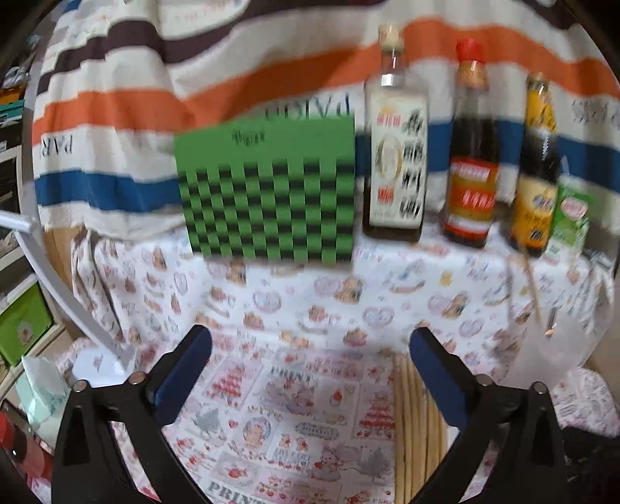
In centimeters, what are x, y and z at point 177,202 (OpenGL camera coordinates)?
(-19.2, 8.2, -30.5)

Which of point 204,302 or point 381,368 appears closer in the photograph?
point 381,368

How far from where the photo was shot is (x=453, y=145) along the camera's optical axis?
212 mm

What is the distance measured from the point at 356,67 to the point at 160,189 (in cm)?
32.0

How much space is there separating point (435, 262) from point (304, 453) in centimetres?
23.2

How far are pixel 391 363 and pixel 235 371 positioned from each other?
0.658ft

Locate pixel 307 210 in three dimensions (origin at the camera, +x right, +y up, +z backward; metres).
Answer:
(-0.001, 0.041, -0.202)

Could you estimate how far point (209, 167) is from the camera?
0.645 feet

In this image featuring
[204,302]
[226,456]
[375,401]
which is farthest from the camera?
[204,302]

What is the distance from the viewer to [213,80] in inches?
8.40

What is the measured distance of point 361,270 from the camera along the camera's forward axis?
0.24 metres

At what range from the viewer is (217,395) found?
23.0cm

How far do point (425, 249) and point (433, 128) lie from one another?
0.14m

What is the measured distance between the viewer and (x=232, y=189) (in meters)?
0.20

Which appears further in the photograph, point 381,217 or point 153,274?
point 153,274

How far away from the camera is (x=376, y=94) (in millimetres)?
189

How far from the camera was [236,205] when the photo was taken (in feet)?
0.69
